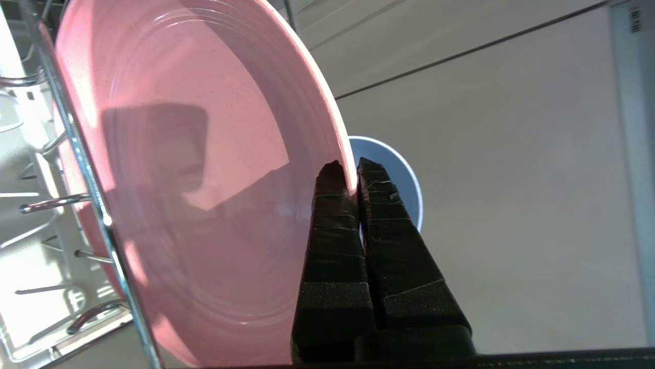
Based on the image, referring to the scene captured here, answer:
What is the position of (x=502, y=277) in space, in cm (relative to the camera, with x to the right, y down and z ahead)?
(17.5, 8.9, 33.1)

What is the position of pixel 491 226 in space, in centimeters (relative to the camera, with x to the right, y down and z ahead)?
(16.0, 3.7, 32.6)

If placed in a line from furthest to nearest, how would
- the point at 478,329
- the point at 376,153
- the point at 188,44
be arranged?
the point at 478,329, the point at 376,153, the point at 188,44

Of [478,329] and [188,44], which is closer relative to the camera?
[188,44]

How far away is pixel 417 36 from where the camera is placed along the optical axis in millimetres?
324

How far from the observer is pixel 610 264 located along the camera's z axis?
266mm

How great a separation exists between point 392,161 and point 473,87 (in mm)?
117

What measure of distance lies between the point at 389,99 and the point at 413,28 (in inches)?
2.89

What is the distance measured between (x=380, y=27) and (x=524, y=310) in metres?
0.320

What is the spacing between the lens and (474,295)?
359 millimetres

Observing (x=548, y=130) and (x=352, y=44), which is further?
(x=352, y=44)

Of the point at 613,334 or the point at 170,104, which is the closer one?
the point at 170,104

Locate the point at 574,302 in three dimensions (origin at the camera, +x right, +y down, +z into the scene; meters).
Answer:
(0.218, 0.101, 0.292)

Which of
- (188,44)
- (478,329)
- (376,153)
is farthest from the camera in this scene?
(478,329)

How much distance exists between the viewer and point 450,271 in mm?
372

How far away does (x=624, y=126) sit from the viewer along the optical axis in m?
0.236

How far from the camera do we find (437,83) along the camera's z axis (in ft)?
1.063

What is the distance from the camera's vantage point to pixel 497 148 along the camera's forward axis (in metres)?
0.302

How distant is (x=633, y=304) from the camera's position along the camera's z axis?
26.3 cm

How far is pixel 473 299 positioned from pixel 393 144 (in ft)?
0.625

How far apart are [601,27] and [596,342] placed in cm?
25.6

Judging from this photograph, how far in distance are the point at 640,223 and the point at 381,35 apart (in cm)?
27.6

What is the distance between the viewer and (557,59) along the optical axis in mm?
253
